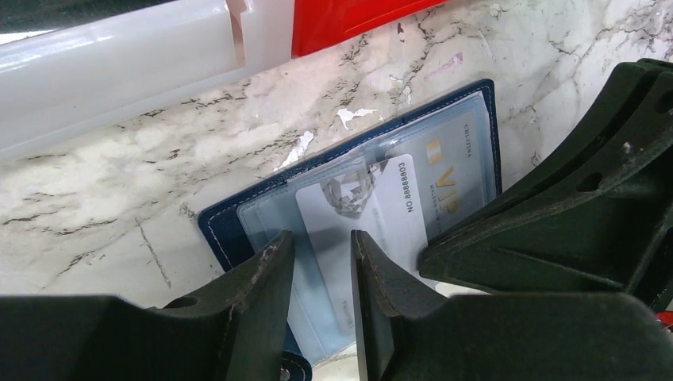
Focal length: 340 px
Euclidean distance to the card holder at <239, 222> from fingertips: 3.6cm
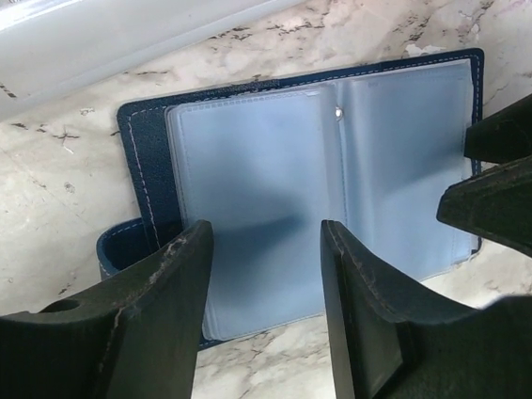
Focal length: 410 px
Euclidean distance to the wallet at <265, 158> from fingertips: 2.7cm
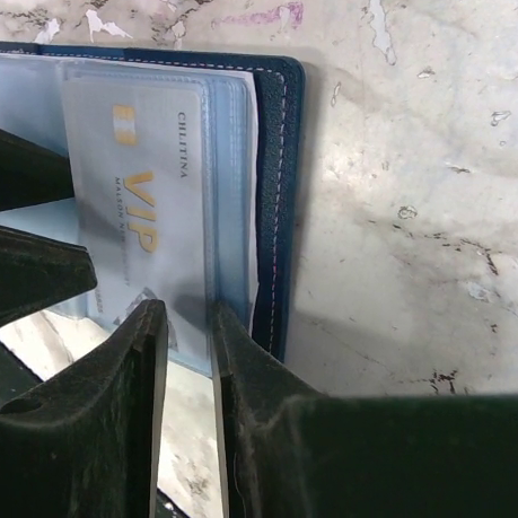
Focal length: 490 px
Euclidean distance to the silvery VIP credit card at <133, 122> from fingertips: 5.8cm
